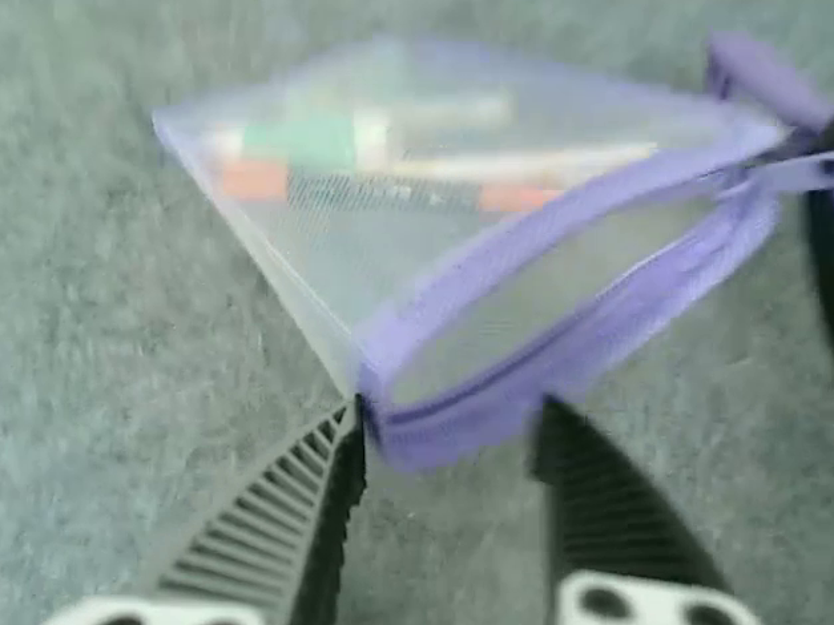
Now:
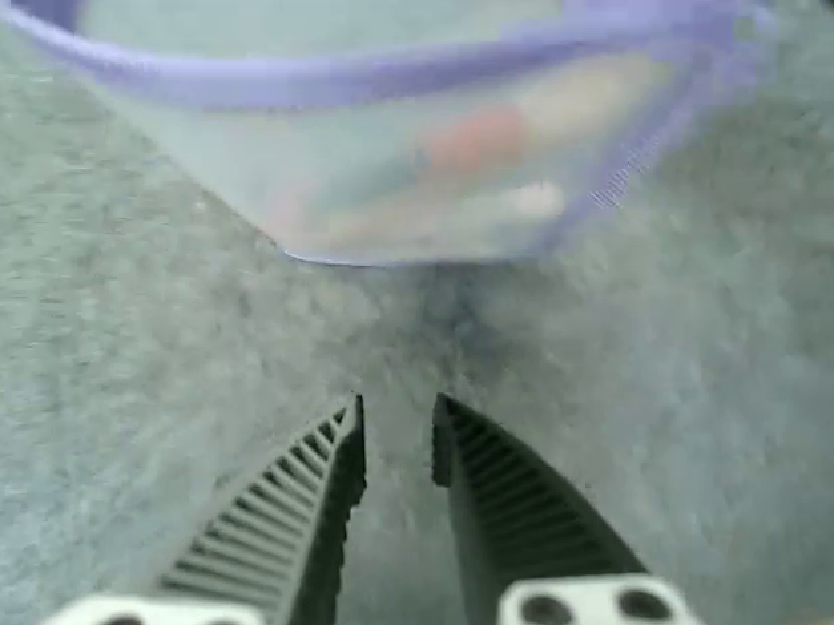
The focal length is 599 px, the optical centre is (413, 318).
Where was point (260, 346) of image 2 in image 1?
[266, 329]
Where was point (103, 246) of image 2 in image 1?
[132, 185]
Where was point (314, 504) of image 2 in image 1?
on the gripper
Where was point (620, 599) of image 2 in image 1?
on the gripper
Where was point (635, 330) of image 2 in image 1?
[621, 404]
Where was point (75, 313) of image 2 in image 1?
[90, 248]
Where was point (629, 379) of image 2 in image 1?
hidden
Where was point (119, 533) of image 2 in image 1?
[92, 477]
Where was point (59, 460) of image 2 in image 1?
[47, 393]
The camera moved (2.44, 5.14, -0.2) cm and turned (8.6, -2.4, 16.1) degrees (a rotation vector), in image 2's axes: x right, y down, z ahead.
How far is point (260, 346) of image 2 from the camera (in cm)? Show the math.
In image 1: (266, 329)
Lens distortion: small
Without the rotation = (266, 329) rotated by (-8.6, 2.4, -16.1) degrees = (311, 456)
Disparity in y = 456 − 346 = 110 px
Pixels from centre = 456 − 318 = 138 px
Depth = (focal length × move down − pixels from centre × move ahead) / disparity = (599 × 5.14 − 138 × (-0.2)) / 110 = (3078.86 − (-27.6)) / 110 = 3106.46 / 110 = 28.2 cm
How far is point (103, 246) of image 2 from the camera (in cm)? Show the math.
In image 1: (132, 185)
Lens distortion: small
Without the rotation = (132, 185) rotated by (-8.6, 2.4, -16.1) degrees = (152, 354)
Disparity in y = 354 − 246 = 108 px
Pixels from centre = 354 − 318 = 36 px
Depth = (focal length × move down − pixels from centre × move ahead) / disparity = (599 × 5.14 − 36 × (-0.2)) / 108 = (3078.86 − (-7.2)) / 108 = 3086.06 / 108 = 28.6 cm
